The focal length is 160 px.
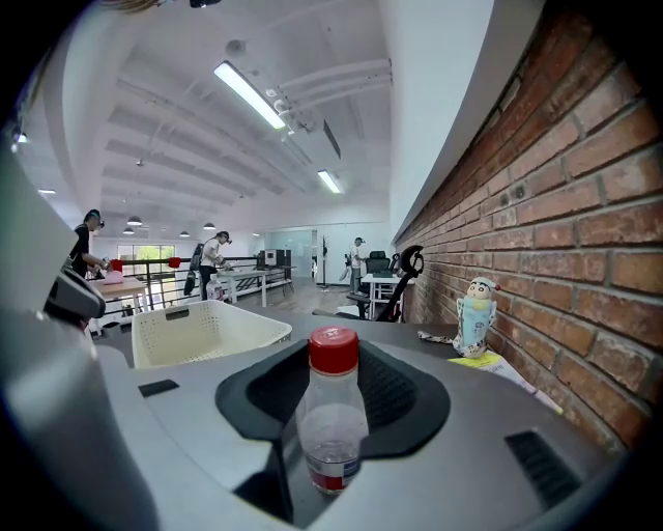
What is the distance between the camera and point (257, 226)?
5.36 m

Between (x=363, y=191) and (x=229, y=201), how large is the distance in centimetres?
508.4

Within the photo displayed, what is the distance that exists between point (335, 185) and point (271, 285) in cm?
355.8

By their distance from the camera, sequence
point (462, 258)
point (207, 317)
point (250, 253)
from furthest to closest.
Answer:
point (250, 253)
point (462, 258)
point (207, 317)

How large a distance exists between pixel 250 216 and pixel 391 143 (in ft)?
16.83

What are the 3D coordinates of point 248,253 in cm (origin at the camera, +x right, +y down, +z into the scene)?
(-307.2, -38.7, 519.4)

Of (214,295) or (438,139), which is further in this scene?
(214,295)

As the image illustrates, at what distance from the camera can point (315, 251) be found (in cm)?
533.4

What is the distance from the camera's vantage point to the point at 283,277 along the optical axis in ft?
18.20

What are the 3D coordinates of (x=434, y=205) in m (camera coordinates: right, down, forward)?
(0.700, -0.408, 0.949)

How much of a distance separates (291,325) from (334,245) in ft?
15.16

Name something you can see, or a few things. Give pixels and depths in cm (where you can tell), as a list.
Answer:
- bottle (332, 421)
- small figurine (474, 316): 31.5 cm

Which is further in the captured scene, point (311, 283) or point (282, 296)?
point (311, 283)

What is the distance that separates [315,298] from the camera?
3840 mm

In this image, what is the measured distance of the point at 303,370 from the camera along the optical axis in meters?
0.09

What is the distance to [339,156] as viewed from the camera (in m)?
2.47

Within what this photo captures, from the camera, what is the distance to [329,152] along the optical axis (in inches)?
92.06

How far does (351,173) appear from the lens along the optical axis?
3773mm
